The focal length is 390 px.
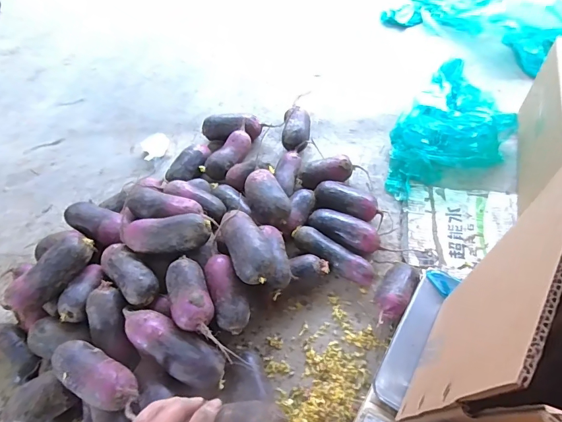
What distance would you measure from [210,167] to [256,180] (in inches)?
6.62

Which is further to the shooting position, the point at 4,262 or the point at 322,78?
the point at 322,78

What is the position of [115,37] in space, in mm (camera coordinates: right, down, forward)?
(-510, -533, 1209)

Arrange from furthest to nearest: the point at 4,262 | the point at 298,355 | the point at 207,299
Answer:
the point at 4,262
the point at 298,355
the point at 207,299

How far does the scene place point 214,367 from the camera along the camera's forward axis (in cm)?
57.8

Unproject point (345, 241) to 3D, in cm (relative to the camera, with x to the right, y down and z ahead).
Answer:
(12.5, 5.9, 74.3)

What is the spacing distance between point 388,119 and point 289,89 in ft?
0.88

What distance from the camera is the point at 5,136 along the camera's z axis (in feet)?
3.46

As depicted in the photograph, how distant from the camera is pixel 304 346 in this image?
2.263 feet

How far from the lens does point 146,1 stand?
1.30m

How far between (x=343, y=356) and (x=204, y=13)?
42.92 inches

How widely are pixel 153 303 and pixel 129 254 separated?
94 mm

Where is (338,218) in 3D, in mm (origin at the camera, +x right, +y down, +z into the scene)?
(112, 15, 755)

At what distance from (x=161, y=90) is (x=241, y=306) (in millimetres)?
715

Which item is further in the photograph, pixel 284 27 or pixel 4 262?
pixel 284 27

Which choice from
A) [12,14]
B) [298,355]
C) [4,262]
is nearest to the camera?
[298,355]

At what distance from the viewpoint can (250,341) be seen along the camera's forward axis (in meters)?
0.70

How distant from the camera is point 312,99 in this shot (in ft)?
3.30

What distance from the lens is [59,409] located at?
59.0 centimetres

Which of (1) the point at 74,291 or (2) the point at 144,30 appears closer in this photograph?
(1) the point at 74,291

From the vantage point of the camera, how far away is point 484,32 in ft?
3.39

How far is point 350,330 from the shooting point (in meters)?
0.69

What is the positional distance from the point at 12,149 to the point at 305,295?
2.864 feet
